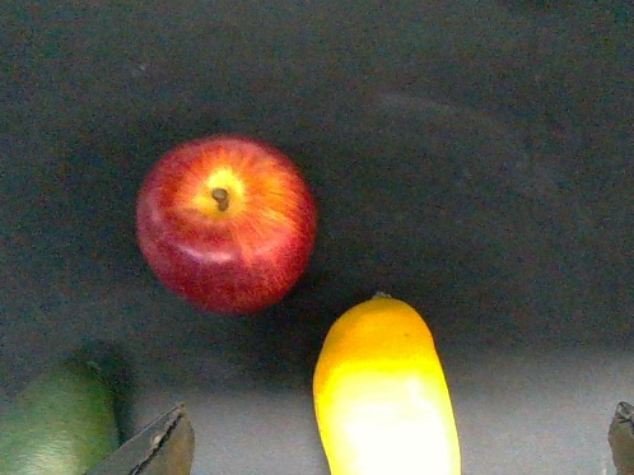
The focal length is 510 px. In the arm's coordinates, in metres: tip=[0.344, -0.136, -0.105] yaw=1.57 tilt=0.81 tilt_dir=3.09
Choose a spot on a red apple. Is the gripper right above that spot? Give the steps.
Red apple: at (224, 222)
Going straight down, the gripper lands at: (354, 433)
Offset right in the picture: about -0.057 m
Offset up in the picture: about 0.085 m
Picture right, in the arm's axes = (cos(yaw), sin(yaw)) = (cos(1.57), sin(1.57)) = (0.001, 1.000)
Picture up, in the arm's axes = (-sin(yaw), cos(yaw)) = (-1.000, 0.001)
Move = offset right * picture right + offset up * picture up = -0.057 * (0.001, 1.000) + 0.085 * (-1.000, 0.001) = (-0.085, -0.057) m
New position = tip + move = (0.344, -0.136) + (-0.085, -0.057) = (0.259, -0.193) m
Distance to move = sqrt((-0.085)^2 + (-0.057)^2) = 0.102 m
Lined up (within 0.02 m)? 0.102 >= 0.02, so no
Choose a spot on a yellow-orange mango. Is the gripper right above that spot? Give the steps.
Yellow-orange mango: at (390, 438)
Going straight down, the gripper lands at: (354, 433)
Offset right in the picture: about 0.014 m
Offset up in the picture: about -0.002 m
Picture right, in the arm's axes = (cos(yaw), sin(yaw)) = (cos(1.57), sin(1.57)) = (0.001, 1.000)
Picture up, in the arm's axes = (-sin(yaw), cos(yaw)) = (-1.000, 0.001)
Move = offset right * picture right + offset up * picture up = 0.014 * (0.001, 1.000) + (-0.002) * (-1.000, 0.001) = (0.002, 0.014) m
New position = tip + move = (0.344, -0.136) + (0.002, 0.014) = (0.346, -0.122) m
Distance to move = sqrt(0.002^2 + 0.014^2) = 0.014 m
Lined up (within 0.02 m)? 0.014 < 0.02, so yes
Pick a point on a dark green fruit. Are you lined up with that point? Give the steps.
Dark green fruit: at (33, 450)
Going straight down, the gripper lands at: (354, 433)
Offset right in the picture: about -0.125 m
Offset up in the picture: about -0.009 m
Picture right, in the arm's axes = (cos(yaw), sin(yaw)) = (cos(1.57), sin(1.57)) = (0.001, 1.000)
Picture up, in the arm's axes = (-sin(yaw), cos(yaw)) = (-1.000, 0.001)
Move = offset right * picture right + offset up * picture up = -0.125 * (0.001, 1.000) + (-0.009) * (-1.000, 0.001) = (0.009, -0.125) m
New position = tip + move = (0.344, -0.136) + (0.009, -0.125) = (0.353, -0.261) m
Distance to move = sqrt(0.009^2 + (-0.125)^2) = 0.125 m
Lined up (within 0.02 m)? 0.125 >= 0.02, so no
